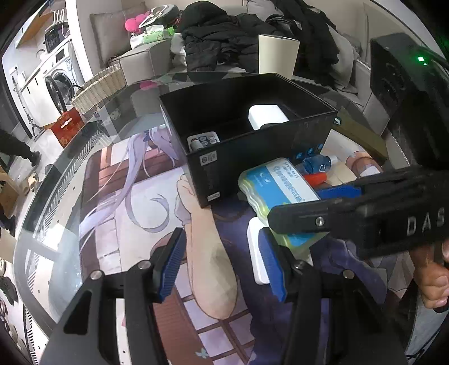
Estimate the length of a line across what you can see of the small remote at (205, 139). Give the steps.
Physical size ~ 3.9 cm
Edges: (188, 145), (217, 135)
Size in the image = sqrt((217 - 188)**2 + (145 - 135)**2) = 31 px
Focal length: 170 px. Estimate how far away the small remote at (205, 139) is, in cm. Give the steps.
Depth = focal length * physical size / size in the image = 170 * 3.9 / 31 = 21.4 cm
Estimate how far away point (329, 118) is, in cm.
15.1
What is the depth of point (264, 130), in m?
0.123
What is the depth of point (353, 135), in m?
0.223
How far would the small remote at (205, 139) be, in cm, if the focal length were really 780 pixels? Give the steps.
Depth = focal length * physical size / size in the image = 780 * 3.9 / 31 = 98.1 cm
